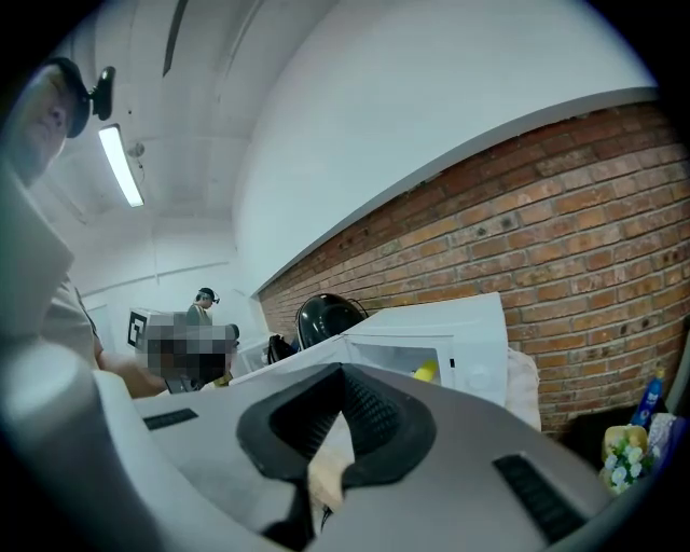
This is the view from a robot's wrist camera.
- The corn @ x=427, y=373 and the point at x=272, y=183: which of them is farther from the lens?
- The point at x=272, y=183
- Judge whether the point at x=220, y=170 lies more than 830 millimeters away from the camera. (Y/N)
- Y
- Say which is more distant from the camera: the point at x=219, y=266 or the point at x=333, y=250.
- The point at x=219, y=266
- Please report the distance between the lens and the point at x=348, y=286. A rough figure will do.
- About 898 millimeters
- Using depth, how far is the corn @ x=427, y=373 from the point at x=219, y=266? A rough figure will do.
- About 3076 millimeters
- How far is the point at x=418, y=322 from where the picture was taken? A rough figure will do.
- About 383 millimeters
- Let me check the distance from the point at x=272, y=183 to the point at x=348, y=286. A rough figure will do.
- About 976 millimeters
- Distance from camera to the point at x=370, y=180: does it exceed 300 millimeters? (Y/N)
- Y
